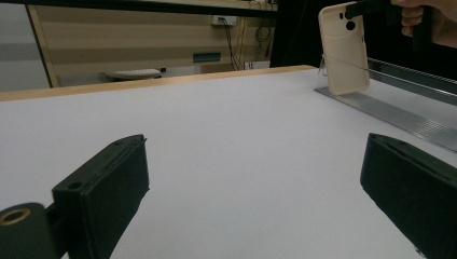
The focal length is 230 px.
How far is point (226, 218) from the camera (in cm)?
19.0
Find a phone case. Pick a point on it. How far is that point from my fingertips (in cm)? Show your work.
Where the fingertips would meet: pixel (248, 145), depth ~ 11.4 cm
Phone case: pixel (342, 29), depth ~ 46.6 cm
Forward = object depth - fingertip depth = 46.6 - 11.4 = 35.2 cm
Right of the fingertips ~ 21.7 cm
Down from the fingertips ~ -20.8 cm
Straight-line distance = sqrt(forward**2 + right**2 + down**2) = sqrt(35.2**2 + 21.7**2 + (-20.8)**2) = 46.3 cm
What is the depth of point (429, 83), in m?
0.38
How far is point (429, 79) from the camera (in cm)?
38.4
